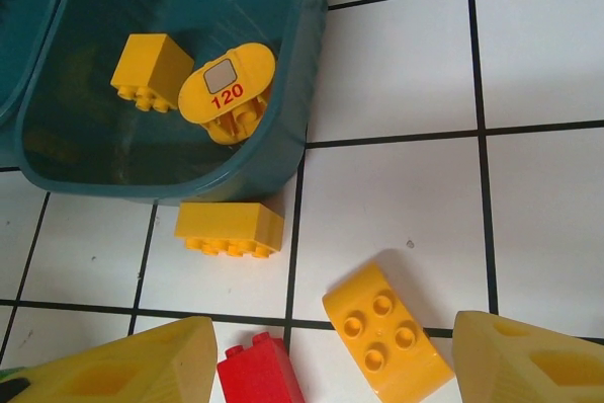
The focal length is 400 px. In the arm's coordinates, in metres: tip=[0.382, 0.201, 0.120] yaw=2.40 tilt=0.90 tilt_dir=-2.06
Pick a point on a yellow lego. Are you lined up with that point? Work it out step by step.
Yellow lego: at (392, 350)
Going straight down, the gripper lands at: (394, 344)
Error right in the image ≈ -0.001 m
Error up in the image ≈ -0.002 m
Image right, in the arm's axes = (cos(yaw), sin(yaw)) = (cos(2.40), sin(2.40)) = (-0.737, 0.675)
Image up, in the arm's axes = (-sin(yaw), cos(yaw)) = (-0.675, -0.737)
Move = error right × image right + error up × image up = -0.001 × (-0.737, 0.675) + (-0.002) × (-0.675, -0.737) = (0.002, 0.001) m
Target = tip + move = (0.382, 0.201) + (0.002, 0.001) = (0.384, 0.202) m
Length of the move = √(0.002² + 0.001²) = 0.002 m
Lined up (within 0.02 m)? 0.002 < 0.02, so yes
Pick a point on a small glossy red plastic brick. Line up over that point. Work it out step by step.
Small glossy red plastic brick: at (261, 391)
Going straight down, the gripper lands at: (394, 344)
Error right in the image ≈ -0.064 m
Error up in the image ≈ -0.019 m
Image right, in the arm's axes = (cos(yaw), sin(yaw)) = (cos(2.40), sin(2.40)) = (-0.737, 0.675)
Image up, in the arm's axes = (-sin(yaw), cos(yaw)) = (-0.675, -0.737)
Move = error right × image right + error up × image up = -0.064 × (-0.737, 0.675) + (-0.019) × (-0.675, -0.737) = (0.060, -0.029) m
Target = tip + move = (0.382, 0.201) + (0.060, -0.029) = (0.442, 0.172) m
Length of the move = √(0.060² + (-0.029)²) = 0.067 m
Lined up before the move (within 0.02 m)? 0.067 ≥ 0.02, so no
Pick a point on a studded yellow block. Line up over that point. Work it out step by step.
Studded yellow block: at (235, 229)
Going straight down, the gripper lands at: (394, 344)
Error right in the image ≈ -0.072 m
Error up in the image ≈ 0.055 m
Image right, in the arm's axes = (cos(yaw), sin(yaw)) = (cos(2.40), sin(2.40)) = (-0.737, 0.675)
Image up, in the arm's axes = (-sin(yaw), cos(yaw)) = (-0.675, -0.737)
Move = error right × image right + error up × image up = -0.072 × (-0.737, 0.675) + 0.055 × (-0.675, -0.737) = (0.016, -0.089) m
Target = tip + move = (0.382, 0.201) + (0.016, -0.089) = (0.398, 0.112) m
Length of the move = √(0.016² + (-0.089)²) = 0.090 m
Lined up before the move (within 0.02 m)? 0.090 ≥ 0.02, so no
